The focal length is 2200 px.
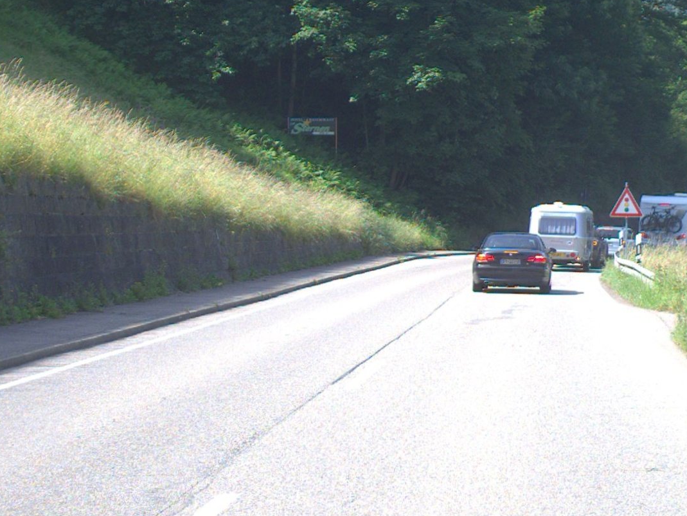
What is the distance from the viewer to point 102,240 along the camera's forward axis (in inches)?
1373

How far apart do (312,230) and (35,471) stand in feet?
158

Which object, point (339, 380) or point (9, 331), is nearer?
point (339, 380)

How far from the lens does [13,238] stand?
96.5 feet

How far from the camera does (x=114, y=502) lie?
12.3 meters

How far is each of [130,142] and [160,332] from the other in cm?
786

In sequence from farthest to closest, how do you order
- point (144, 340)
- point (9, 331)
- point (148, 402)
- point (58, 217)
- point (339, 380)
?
point (58, 217), point (144, 340), point (9, 331), point (339, 380), point (148, 402)

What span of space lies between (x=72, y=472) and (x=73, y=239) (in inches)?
764

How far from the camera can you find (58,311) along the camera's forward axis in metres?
30.5

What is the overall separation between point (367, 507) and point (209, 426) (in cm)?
487

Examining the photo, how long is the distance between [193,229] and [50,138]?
11943 millimetres

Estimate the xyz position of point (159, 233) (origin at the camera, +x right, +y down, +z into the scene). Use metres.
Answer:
(-3.33, -0.43, 39.94)

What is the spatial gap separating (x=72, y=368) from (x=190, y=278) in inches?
758

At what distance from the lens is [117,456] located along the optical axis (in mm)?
14685

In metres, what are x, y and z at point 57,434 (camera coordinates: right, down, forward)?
(-2.08, 1.28, 16.11)

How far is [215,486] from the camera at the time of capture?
13047mm

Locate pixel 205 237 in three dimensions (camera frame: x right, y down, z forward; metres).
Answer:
(-2.82, -0.43, 45.05)

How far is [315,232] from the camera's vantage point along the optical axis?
205 feet

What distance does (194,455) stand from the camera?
14.8 m

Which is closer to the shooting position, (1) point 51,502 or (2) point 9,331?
(1) point 51,502

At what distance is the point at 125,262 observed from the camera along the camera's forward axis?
119 ft

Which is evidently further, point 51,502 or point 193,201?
point 193,201

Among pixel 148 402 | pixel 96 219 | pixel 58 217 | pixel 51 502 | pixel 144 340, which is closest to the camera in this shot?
pixel 51 502
